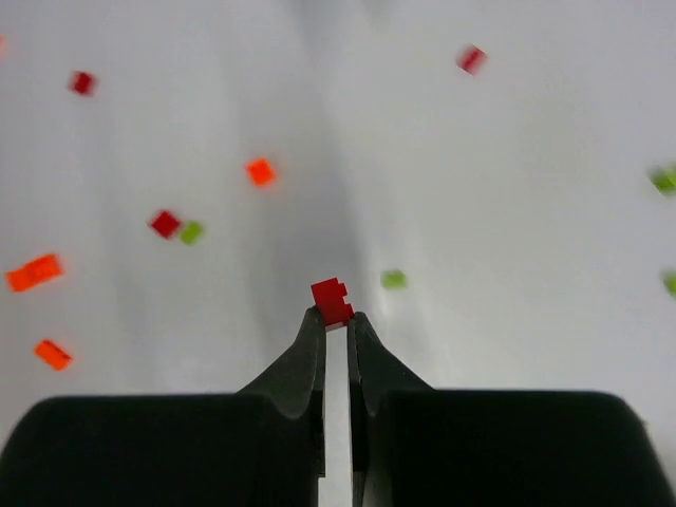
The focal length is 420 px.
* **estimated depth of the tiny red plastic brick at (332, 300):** 149 mm
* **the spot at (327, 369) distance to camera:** 302 mm
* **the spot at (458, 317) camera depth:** 304 mm
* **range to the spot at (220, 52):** 312 mm
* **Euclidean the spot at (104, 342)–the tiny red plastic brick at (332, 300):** 236 mm
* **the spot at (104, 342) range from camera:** 302 mm
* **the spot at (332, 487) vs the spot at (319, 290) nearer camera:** the spot at (319, 290)
